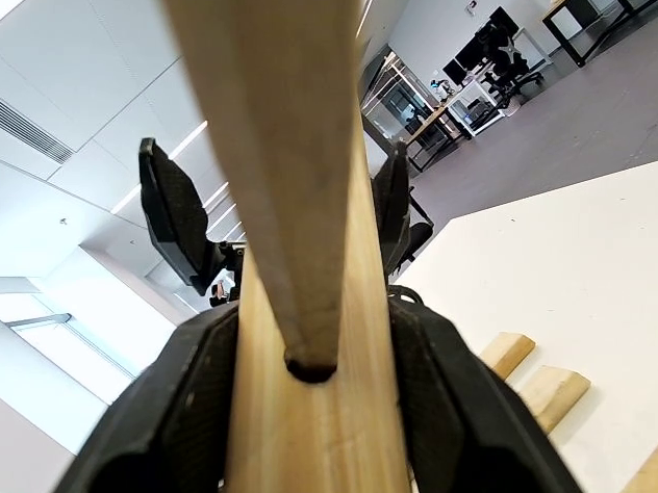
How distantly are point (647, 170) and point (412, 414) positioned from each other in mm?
552

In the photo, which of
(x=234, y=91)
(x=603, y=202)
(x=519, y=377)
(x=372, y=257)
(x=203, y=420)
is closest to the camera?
(x=234, y=91)

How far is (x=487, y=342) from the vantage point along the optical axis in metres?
0.41

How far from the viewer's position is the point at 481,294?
513 mm

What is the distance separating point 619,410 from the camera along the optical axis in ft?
0.78

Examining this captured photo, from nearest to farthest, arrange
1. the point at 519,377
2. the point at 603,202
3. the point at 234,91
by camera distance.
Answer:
the point at 234,91
the point at 519,377
the point at 603,202

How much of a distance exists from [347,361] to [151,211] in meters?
0.10

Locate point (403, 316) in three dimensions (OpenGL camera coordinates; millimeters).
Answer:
(19, -18, -79)

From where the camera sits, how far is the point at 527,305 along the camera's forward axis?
1.359 feet

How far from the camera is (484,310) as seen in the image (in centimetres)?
47.7

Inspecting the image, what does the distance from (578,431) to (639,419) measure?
0.142 feet

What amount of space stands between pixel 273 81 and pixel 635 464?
320 mm

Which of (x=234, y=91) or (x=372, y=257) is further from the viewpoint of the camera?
(x=372, y=257)

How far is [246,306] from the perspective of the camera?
8.3 centimetres

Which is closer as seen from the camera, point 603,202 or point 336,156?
point 336,156

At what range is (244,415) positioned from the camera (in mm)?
69

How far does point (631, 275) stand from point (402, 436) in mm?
391

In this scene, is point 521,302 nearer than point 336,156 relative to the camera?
No

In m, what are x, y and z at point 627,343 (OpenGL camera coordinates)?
(0.262, -0.085, -0.273)

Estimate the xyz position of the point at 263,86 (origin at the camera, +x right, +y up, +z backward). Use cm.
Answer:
(-0.6, 1.5, -3.2)

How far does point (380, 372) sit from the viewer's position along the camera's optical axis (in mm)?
74

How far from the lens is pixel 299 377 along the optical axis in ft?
0.23

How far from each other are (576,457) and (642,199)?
1.089 ft
